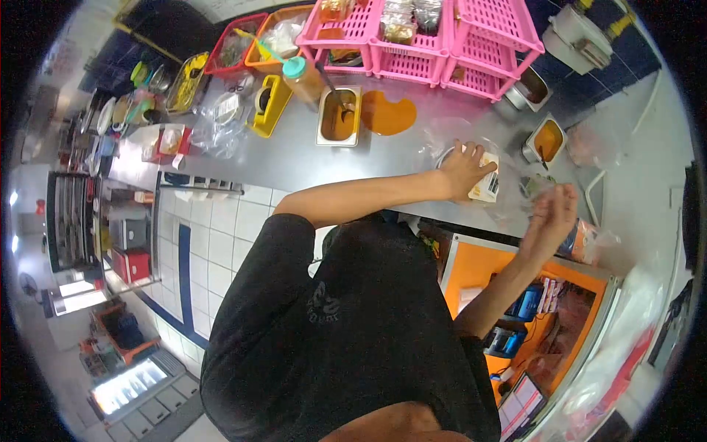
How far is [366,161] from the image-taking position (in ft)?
2.026

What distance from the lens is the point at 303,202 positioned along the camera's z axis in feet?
1.082

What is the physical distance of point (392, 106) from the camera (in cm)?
61.7

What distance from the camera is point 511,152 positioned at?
0.591 m

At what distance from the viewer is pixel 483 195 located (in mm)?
413

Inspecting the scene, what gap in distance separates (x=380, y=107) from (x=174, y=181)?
4.227ft

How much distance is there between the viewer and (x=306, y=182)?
2.113 feet

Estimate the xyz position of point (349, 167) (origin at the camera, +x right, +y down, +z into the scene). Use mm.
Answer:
(-14, -145, 623)

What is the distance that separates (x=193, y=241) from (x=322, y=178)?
70.07 inches

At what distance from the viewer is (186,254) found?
1.713 meters

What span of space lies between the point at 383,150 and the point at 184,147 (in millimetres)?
796

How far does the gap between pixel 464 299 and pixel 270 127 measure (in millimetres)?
789

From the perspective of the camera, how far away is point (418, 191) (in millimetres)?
340

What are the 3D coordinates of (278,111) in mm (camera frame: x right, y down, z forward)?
(-240, -343, 630)

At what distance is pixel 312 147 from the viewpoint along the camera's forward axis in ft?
2.134

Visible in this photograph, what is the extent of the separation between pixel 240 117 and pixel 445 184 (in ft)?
2.307

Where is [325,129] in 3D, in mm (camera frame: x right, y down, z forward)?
(-83, -259, 613)
